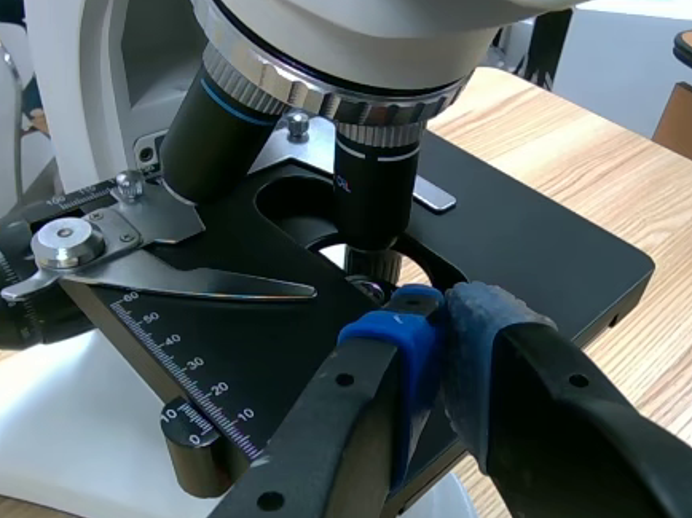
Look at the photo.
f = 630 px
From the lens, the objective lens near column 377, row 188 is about 6 inches away.
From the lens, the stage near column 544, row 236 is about 8 inches away.
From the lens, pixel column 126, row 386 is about 11 inches away.
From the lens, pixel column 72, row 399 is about 11 inches away.
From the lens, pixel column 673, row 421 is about 14 inches away.
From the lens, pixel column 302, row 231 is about 8 inches away.
